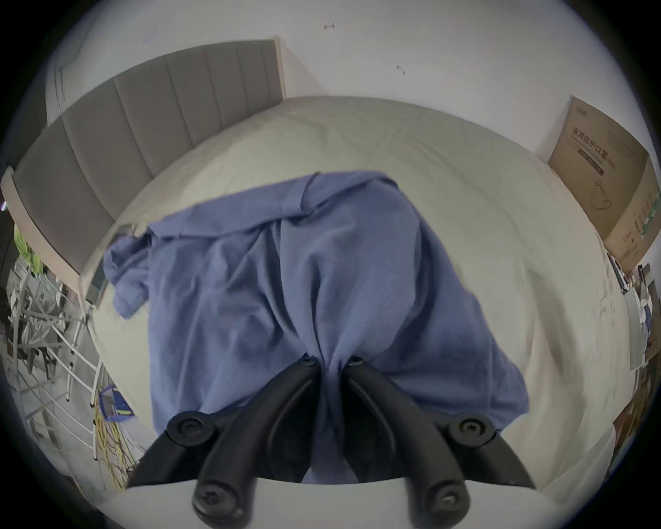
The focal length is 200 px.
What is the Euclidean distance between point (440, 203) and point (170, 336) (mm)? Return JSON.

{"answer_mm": 328}

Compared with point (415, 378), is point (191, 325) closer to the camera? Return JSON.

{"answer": false}

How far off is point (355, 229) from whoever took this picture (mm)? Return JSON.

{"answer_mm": 160}

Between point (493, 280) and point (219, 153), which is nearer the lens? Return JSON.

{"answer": "point (493, 280)"}

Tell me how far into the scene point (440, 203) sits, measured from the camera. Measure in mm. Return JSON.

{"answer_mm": 222}

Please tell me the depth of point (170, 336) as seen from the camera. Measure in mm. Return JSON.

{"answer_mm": 120}

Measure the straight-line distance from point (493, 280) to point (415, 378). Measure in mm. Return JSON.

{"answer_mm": 141}

